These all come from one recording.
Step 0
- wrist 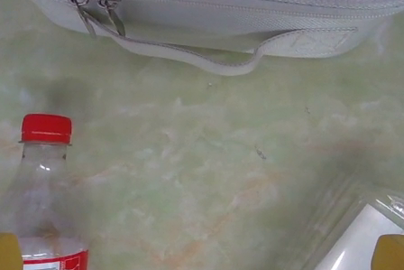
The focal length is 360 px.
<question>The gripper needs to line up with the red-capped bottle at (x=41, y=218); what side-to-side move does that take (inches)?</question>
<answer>left: 4</answer>
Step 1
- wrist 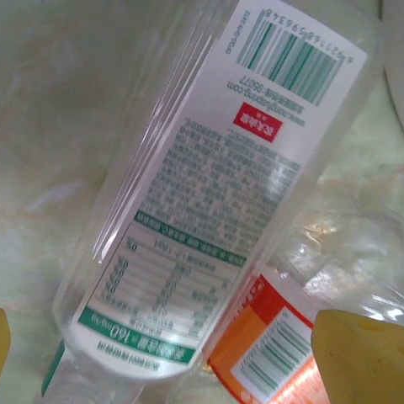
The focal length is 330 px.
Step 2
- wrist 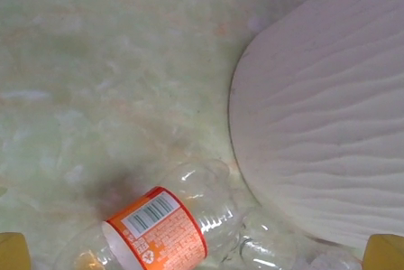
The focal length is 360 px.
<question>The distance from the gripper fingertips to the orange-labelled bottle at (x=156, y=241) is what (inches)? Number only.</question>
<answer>5</answer>
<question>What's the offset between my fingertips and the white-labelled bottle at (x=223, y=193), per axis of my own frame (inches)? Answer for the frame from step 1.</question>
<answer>right: 1, up: 1, forward: 1</answer>
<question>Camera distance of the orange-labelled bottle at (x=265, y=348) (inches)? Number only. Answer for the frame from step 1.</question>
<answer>5</answer>
